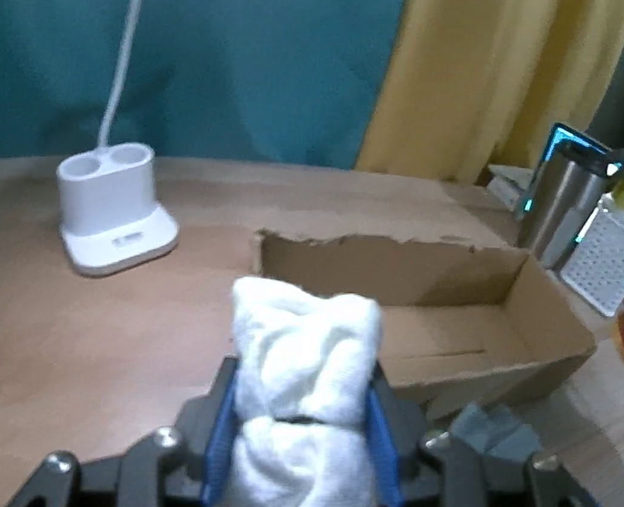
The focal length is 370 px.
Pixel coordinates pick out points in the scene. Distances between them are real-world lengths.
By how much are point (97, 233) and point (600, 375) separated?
1.716ft

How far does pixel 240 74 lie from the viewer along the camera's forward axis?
40.4 cm

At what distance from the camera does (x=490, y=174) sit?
60.6cm

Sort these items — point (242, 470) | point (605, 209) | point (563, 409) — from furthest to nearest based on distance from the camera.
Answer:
point (605, 209), point (563, 409), point (242, 470)

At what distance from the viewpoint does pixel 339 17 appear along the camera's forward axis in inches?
14.71

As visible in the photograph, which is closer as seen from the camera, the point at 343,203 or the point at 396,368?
the point at 396,368

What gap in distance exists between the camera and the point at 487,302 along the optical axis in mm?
333

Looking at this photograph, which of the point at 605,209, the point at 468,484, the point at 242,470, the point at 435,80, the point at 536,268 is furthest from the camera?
the point at 435,80

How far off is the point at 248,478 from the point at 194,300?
0.691 ft

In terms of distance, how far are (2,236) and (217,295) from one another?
24.3cm

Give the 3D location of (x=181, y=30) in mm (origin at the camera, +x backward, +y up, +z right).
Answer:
(-349, 259, -146)

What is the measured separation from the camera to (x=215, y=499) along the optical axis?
0.223 feet

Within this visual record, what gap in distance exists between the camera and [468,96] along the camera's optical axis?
458mm

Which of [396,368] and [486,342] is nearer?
[396,368]

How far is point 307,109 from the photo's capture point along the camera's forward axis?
0.457m

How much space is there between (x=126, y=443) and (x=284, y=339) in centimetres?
14.8

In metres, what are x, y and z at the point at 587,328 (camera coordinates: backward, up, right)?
(-0.234, -0.056, 0.225)

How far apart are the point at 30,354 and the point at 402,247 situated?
28.6 cm

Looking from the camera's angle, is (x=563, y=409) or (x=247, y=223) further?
(x=247, y=223)

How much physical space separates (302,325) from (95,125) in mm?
450

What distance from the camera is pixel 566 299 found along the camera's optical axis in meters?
0.262

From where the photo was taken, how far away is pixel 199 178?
43.1 cm

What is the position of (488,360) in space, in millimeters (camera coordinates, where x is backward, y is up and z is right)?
(-279, -89, 152)
